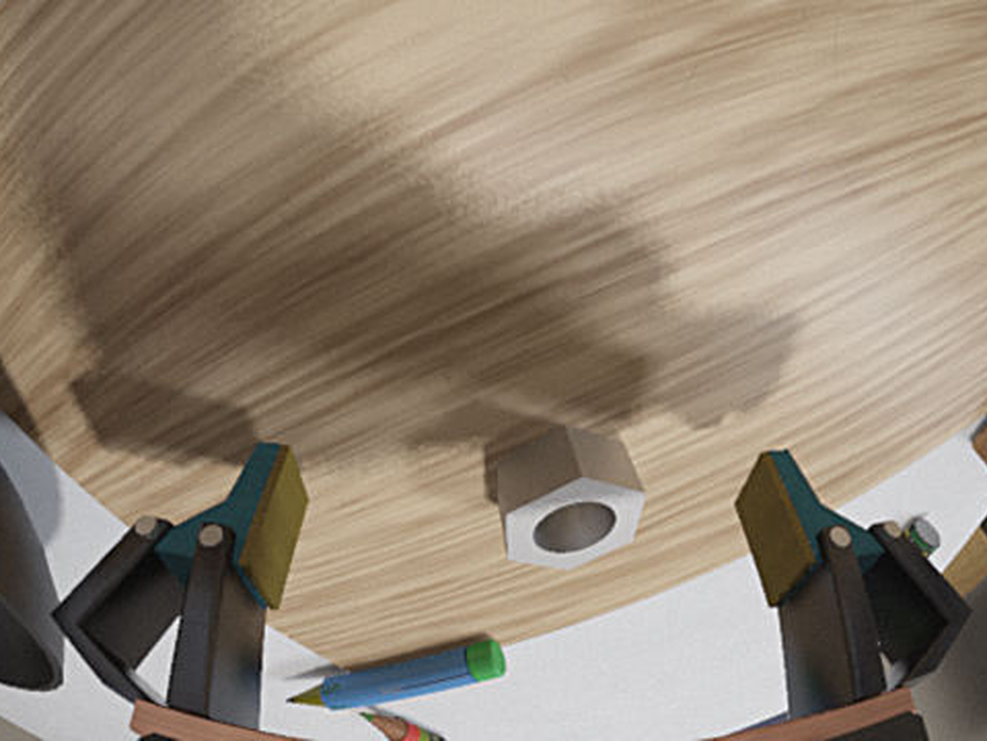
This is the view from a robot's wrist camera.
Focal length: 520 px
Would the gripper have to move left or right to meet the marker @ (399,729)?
left
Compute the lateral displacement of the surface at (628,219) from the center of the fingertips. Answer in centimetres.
right by 1.6
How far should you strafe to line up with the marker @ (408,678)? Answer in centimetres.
left by 4.0
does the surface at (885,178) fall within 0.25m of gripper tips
yes
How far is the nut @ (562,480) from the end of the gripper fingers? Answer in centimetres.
0.7
